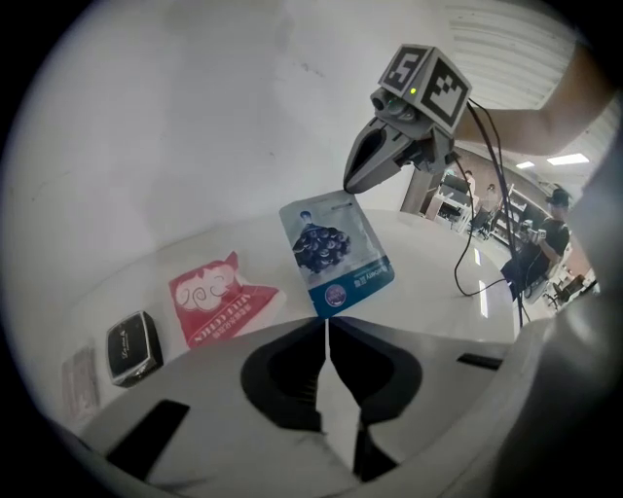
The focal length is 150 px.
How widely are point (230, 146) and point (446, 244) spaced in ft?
1.690

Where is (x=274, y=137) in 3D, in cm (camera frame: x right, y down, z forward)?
(-8.0, -20.8, 23.4)

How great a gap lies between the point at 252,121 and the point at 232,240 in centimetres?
20.9

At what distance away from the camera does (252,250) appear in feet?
0.697

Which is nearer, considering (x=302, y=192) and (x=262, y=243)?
(x=262, y=243)

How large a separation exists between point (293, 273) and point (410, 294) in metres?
0.164

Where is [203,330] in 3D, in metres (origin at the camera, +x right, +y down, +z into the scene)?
(-0.098, 0.072, 0.099)

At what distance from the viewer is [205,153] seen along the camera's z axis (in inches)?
6.84

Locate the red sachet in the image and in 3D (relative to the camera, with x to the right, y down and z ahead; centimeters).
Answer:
(219, 301), at (-9.0, 5.0, 11.6)

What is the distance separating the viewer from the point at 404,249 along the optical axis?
0.862ft

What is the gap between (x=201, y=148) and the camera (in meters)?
0.165

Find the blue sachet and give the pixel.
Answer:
(336, 253)

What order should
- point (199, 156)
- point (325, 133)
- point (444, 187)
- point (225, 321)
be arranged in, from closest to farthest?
point (225, 321) < point (199, 156) < point (325, 133) < point (444, 187)

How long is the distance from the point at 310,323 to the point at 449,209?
256.9 centimetres

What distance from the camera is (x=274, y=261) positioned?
202 millimetres

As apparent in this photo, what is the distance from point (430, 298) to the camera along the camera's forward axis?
0.175 m

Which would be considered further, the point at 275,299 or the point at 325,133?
the point at 325,133

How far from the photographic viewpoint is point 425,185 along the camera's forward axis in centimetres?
76.0

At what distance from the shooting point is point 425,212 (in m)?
1.156
